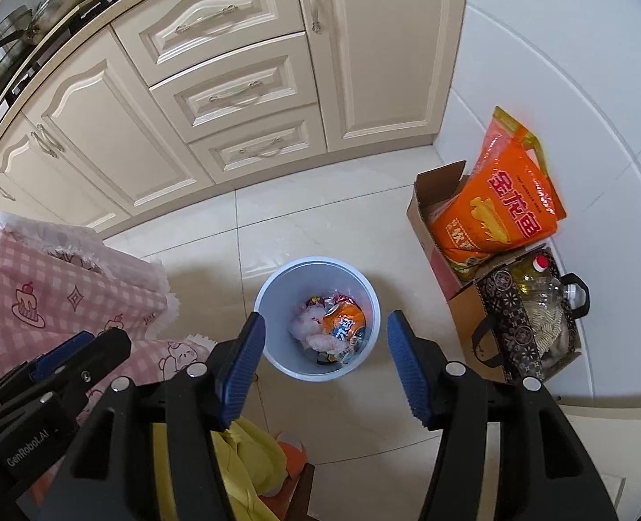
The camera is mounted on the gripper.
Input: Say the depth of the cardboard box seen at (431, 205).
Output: 787 millimeters
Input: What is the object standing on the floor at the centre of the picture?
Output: It is a light blue bin with some rubbish inside.
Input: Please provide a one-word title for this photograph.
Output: Kitchen
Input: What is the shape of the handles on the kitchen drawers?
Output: Curved and bow-like.
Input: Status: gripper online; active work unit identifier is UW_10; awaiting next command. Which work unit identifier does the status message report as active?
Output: UW_10
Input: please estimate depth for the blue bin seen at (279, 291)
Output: 603 millimeters
